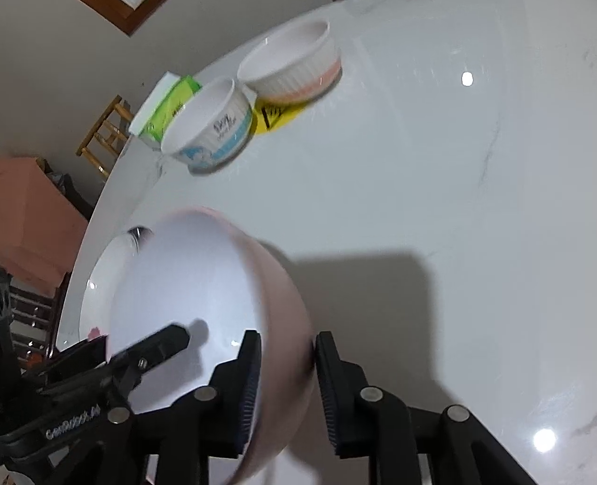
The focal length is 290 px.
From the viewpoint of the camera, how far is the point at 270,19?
2.877 ft

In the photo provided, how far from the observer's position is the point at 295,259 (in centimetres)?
20.6

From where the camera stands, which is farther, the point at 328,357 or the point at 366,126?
the point at 366,126

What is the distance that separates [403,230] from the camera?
17.2 cm

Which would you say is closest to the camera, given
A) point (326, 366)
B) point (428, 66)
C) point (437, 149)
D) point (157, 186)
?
point (326, 366)

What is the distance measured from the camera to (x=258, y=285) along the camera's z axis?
0.331 feet

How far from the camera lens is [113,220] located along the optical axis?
476 millimetres

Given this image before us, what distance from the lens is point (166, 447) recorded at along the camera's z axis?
0.049 metres

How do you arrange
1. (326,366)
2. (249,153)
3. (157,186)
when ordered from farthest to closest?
(157,186)
(249,153)
(326,366)

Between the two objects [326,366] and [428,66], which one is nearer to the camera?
[326,366]

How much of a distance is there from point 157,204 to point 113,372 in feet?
1.025

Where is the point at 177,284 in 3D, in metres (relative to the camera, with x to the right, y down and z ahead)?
(-0.079, 0.026, 0.176)

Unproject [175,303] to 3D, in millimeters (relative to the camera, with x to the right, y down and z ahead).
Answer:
(-83, 40, 178)

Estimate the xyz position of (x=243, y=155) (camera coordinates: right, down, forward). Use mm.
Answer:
(-59, -95, 302)

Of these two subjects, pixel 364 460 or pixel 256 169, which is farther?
pixel 256 169

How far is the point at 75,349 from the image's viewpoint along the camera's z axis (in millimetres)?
160

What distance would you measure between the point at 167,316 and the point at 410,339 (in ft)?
0.508

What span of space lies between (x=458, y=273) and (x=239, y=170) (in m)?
0.231

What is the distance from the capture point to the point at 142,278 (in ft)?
0.570

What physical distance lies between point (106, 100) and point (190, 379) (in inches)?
66.27

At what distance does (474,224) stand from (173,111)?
46.6cm

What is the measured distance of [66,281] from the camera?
5.571 ft

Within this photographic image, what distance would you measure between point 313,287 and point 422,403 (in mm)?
101
